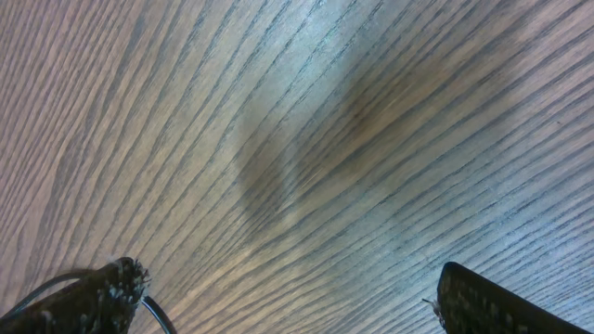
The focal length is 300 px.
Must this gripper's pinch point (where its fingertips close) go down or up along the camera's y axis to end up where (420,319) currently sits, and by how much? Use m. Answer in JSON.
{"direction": "down", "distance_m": 0.051}

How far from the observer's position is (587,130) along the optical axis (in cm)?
12.0

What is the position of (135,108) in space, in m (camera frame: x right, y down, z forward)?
(-0.087, -0.032, 0.165)

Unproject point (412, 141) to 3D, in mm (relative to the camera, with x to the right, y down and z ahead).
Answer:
(54, -11, 137)

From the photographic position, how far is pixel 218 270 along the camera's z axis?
18.8cm

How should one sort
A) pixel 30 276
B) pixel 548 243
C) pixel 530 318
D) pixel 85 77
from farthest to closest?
pixel 30 276 > pixel 85 77 > pixel 548 243 > pixel 530 318

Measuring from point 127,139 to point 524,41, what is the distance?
197 millimetres

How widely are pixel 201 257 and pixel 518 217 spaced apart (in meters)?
0.172

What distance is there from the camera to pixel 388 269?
0.161 metres

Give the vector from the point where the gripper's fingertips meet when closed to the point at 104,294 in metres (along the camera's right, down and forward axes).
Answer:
(-0.047, -0.003, -0.021)

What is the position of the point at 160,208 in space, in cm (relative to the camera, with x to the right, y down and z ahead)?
(-8.2, 2.6, 18.4)

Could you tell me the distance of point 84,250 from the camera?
212 millimetres

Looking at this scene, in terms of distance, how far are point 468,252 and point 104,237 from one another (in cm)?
22.2

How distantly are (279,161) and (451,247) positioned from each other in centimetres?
9.6

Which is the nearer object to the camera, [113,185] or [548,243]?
[548,243]

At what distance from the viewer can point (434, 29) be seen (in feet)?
0.397

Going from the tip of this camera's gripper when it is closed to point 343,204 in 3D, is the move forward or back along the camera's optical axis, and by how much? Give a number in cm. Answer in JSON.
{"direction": "forward", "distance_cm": 6.0}

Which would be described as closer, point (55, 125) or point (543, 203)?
point (543, 203)

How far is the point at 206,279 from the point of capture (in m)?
0.193

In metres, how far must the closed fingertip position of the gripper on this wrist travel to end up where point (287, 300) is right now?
0.100

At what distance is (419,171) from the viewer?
0.461 feet

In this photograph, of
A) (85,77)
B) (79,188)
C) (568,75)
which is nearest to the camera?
(568,75)

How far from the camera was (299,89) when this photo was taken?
0.141m

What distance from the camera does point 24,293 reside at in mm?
245

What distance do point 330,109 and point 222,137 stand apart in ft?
0.193

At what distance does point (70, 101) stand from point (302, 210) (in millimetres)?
149
